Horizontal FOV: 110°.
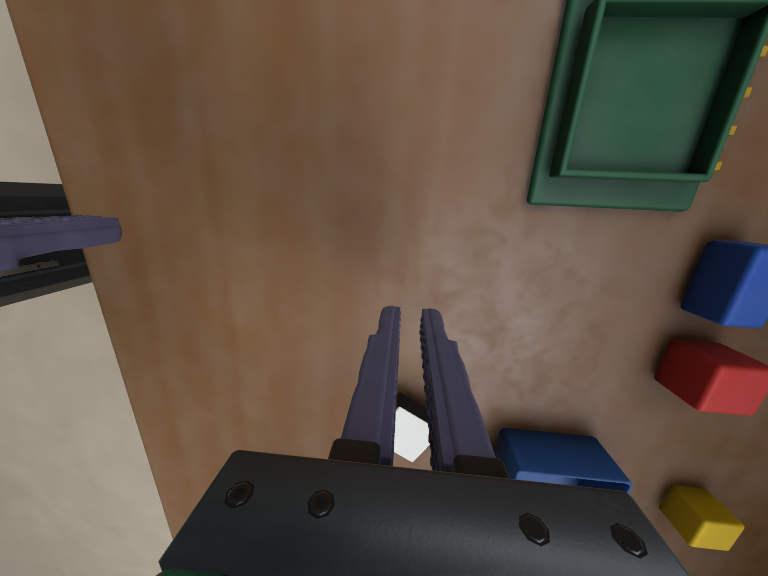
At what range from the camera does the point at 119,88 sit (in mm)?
215

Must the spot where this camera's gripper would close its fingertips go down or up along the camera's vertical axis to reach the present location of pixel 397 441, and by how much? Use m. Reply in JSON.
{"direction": "down", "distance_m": 0.130}

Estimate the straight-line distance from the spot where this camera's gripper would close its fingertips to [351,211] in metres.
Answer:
0.115

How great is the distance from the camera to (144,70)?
0.209m

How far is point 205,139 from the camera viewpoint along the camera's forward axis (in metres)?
0.222

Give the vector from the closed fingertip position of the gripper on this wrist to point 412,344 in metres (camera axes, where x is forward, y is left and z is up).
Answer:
(0.100, -0.012, -0.036)

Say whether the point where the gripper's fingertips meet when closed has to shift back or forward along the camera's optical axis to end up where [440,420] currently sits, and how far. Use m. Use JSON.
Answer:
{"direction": "back", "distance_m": 0.085}

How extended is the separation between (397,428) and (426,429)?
0.090 feet

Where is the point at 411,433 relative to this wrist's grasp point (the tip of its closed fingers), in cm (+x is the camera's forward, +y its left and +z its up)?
(9.3, -1.0, -12.0)

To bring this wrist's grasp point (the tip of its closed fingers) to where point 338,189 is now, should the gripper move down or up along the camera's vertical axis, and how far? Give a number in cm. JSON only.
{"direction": "up", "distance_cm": 10.2}

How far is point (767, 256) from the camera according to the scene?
18.4 centimetres

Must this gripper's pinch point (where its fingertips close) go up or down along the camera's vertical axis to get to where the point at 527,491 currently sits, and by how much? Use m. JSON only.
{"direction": "down", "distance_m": 0.020}

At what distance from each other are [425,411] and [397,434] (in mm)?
34

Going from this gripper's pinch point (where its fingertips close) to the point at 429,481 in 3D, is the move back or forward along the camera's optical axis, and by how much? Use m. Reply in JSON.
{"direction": "back", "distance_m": 0.113}

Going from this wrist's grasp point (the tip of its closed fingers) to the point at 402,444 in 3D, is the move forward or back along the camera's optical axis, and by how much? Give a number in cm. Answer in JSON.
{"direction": "forward", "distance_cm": 9.8}

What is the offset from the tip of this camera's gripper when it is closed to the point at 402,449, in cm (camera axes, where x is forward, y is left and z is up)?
(10.0, -0.2, -13.9)

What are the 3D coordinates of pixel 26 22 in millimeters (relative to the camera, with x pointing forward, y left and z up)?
(205, 270, 201)

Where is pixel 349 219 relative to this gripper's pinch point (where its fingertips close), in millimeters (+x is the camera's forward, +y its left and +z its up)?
(67, 46, 78)

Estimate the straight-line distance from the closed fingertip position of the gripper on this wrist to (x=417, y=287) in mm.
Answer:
85

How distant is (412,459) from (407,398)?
61 mm
